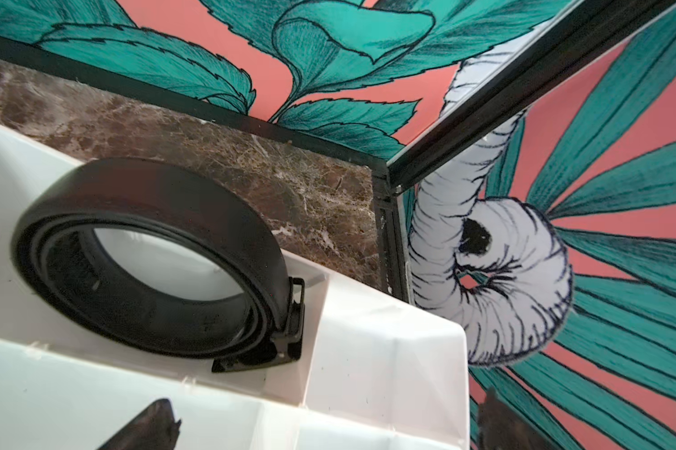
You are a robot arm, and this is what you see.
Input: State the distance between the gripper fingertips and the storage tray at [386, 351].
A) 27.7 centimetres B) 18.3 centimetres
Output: B
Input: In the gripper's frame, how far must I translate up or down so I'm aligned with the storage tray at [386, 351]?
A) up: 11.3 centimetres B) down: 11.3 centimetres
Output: B
